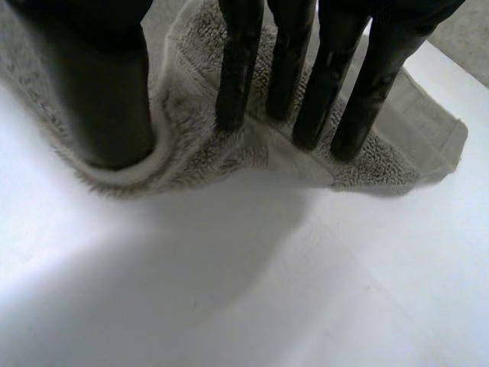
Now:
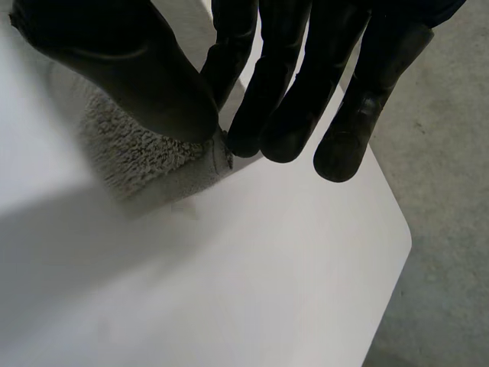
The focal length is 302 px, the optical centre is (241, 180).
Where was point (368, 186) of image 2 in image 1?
out of view
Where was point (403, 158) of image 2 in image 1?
out of view
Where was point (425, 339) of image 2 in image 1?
out of view
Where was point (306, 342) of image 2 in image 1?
out of view
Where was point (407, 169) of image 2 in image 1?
out of view
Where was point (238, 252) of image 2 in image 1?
out of view
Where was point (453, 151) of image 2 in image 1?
out of view
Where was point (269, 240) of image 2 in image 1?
out of view
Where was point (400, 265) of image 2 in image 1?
out of view
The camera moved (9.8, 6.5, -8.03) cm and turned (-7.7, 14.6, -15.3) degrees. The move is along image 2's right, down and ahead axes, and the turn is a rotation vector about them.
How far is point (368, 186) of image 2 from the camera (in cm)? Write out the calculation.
In image 1: out of view, so can't triangulate
Depth: about 61.3 cm
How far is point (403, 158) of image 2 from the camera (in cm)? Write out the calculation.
In image 1: out of view, so can't triangulate
Depth: about 66.1 cm
